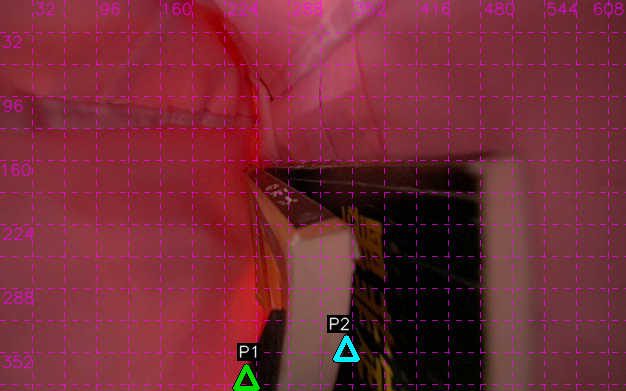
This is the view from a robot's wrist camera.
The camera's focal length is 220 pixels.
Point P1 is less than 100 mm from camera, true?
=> yes
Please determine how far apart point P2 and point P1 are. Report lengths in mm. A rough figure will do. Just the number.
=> 61
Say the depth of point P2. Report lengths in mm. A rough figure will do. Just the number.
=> 106
